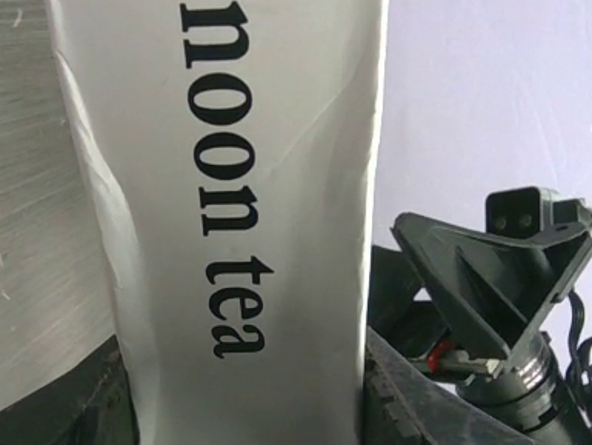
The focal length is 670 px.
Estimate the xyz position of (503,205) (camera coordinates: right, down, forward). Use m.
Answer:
(0.132, -0.010, 0.434)

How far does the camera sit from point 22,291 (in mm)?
395

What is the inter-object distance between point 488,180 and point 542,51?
137 mm

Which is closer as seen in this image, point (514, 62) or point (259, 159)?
point (259, 159)

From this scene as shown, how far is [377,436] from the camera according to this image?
0.102m

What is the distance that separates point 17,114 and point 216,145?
334 mm

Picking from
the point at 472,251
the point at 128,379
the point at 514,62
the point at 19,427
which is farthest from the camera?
the point at 514,62

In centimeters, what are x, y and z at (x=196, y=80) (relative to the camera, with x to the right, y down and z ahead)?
(-1.4, -1.9, 9.0)

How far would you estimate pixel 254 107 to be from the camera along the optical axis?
92 mm

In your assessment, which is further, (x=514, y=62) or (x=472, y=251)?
(x=514, y=62)

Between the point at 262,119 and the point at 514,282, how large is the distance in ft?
0.901

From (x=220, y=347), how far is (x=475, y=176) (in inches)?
25.39

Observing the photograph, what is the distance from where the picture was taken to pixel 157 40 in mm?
88

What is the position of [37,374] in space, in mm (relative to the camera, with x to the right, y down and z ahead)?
(-166, 98, 413)

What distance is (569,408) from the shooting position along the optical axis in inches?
14.81

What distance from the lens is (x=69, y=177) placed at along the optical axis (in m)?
0.445

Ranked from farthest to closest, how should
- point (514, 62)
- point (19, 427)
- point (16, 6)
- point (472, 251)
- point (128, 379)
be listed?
1. point (514, 62)
2. point (16, 6)
3. point (472, 251)
4. point (128, 379)
5. point (19, 427)

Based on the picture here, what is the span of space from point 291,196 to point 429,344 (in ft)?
0.951

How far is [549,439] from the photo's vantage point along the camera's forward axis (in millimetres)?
371

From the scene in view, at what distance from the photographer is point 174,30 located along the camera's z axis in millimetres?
88

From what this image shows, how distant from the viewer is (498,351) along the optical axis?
31.1 centimetres

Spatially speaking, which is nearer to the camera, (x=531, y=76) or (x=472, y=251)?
(x=472, y=251)
